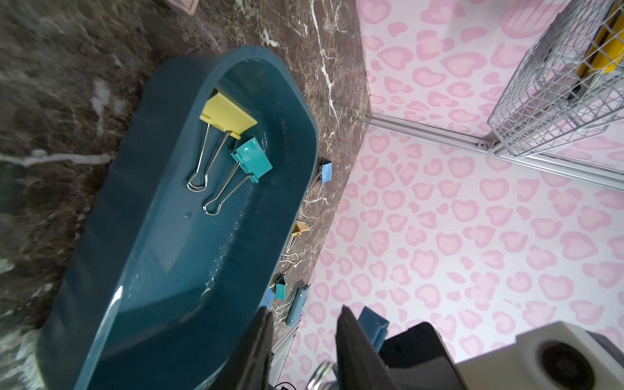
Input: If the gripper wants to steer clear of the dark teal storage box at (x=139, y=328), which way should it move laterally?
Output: Right.
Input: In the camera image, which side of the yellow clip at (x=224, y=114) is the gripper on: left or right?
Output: Right.
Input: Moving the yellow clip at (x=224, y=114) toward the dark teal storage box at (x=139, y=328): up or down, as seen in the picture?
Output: Down.
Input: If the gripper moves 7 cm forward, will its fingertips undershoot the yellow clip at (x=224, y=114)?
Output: Yes.
